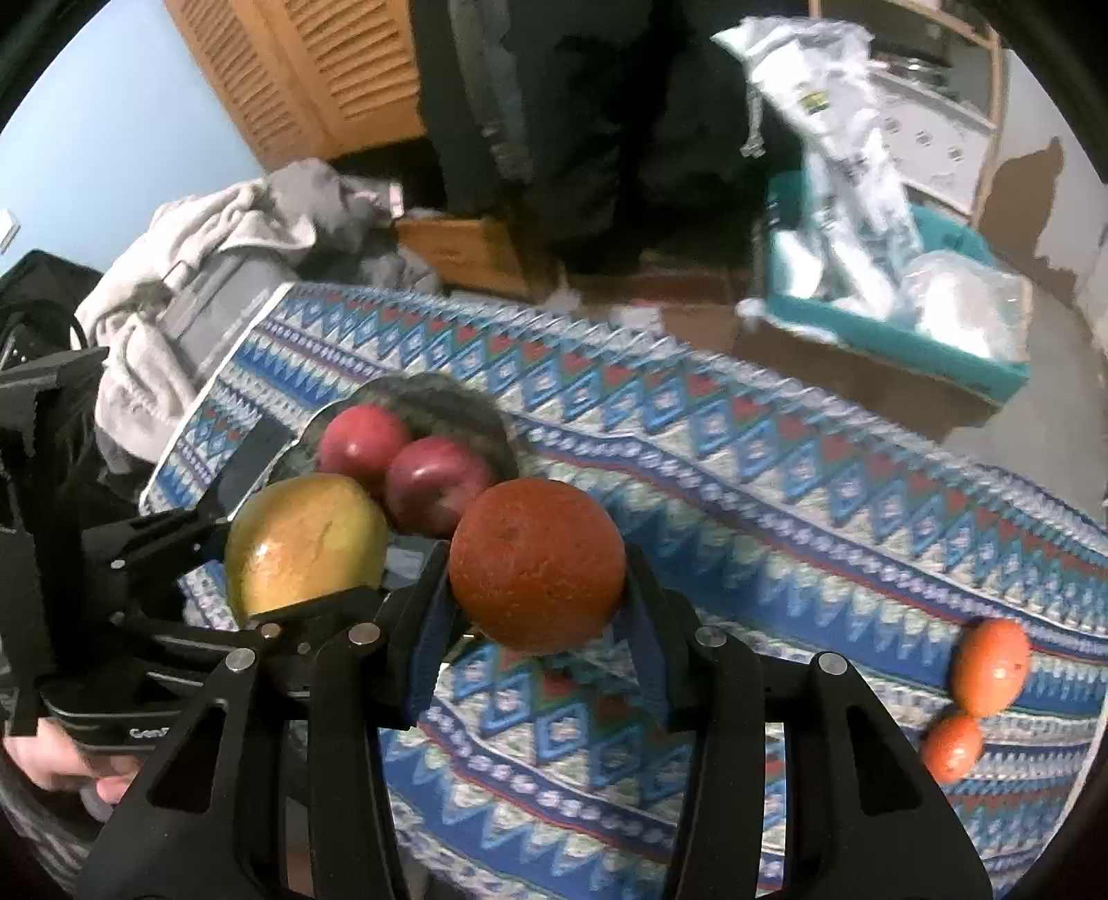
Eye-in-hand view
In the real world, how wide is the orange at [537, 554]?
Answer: 0.041 metres
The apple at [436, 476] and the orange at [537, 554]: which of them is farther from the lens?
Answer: The apple
